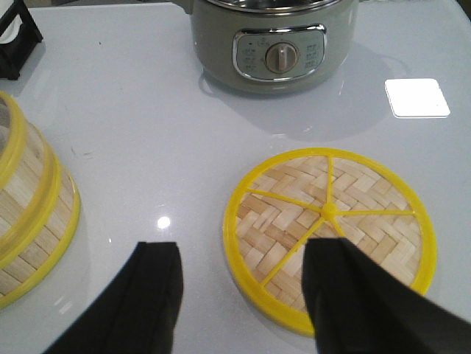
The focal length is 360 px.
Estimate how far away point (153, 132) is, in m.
0.517
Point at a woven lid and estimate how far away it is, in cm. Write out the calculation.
Location: (306, 193)
Edge pixels: (231, 269), (418, 198)
Apparent size = √((418 - 231)² + (269 - 198)²) = 200 px
Real size ≈ 22.1 cm
Distance from the camera = focal length · real size / apparent size = 360 · 22.1 / 200 = 39.8 cm
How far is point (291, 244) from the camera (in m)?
0.365
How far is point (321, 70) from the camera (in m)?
0.506
